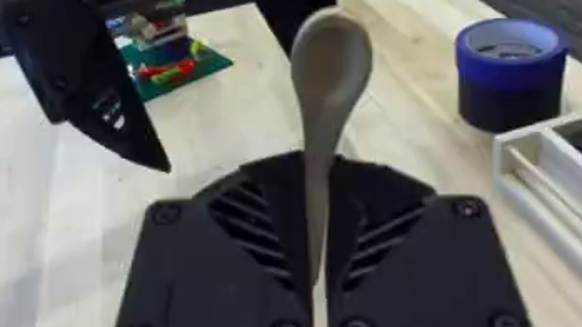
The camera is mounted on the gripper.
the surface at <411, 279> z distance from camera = 12 cm.
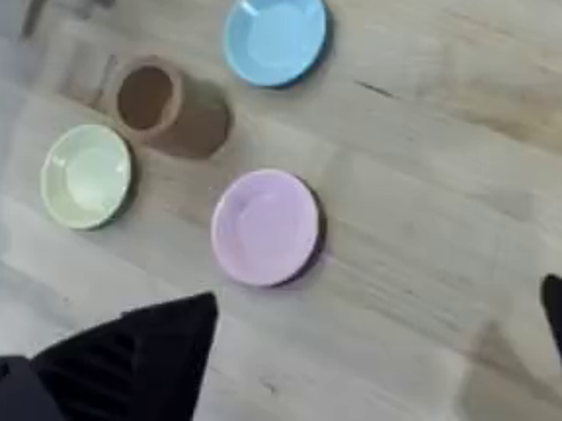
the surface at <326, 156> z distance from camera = 48 cm.
